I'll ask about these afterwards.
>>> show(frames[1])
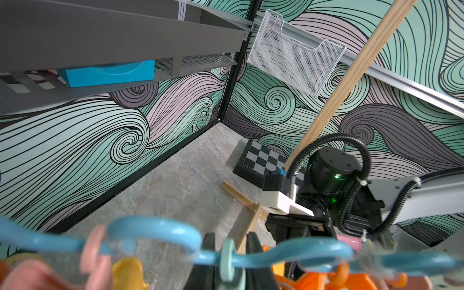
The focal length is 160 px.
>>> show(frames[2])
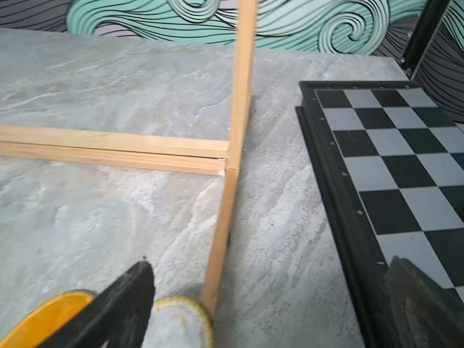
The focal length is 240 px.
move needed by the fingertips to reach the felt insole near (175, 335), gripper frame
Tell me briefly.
About 0.066 m left, 0.093 m down and 0.034 m forward.
